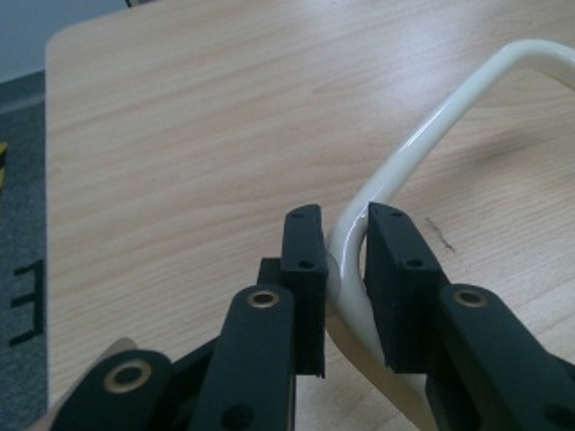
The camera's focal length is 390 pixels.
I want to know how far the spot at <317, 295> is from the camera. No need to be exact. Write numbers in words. Seventy-seven millimetres
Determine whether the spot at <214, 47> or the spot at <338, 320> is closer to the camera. The spot at <338, 320>
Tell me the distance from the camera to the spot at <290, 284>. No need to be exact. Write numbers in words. Seventy-seven millimetres
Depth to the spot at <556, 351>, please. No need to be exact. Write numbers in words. One hundred thirty-four millimetres
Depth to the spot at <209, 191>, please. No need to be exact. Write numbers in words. Two hundred one millimetres
